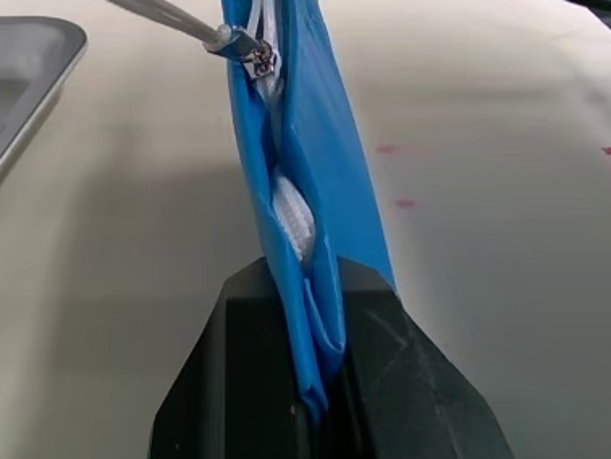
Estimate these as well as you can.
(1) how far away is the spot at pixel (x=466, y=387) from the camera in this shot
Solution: ~6.7 cm
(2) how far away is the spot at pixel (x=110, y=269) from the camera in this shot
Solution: ~19.7 cm
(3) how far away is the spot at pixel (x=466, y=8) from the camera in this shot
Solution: ~36.6 cm
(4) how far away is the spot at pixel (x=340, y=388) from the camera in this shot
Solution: ~6.6 cm
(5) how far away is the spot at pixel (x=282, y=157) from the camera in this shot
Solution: ~8.9 cm
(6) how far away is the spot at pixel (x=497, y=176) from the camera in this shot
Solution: ~23.8 cm
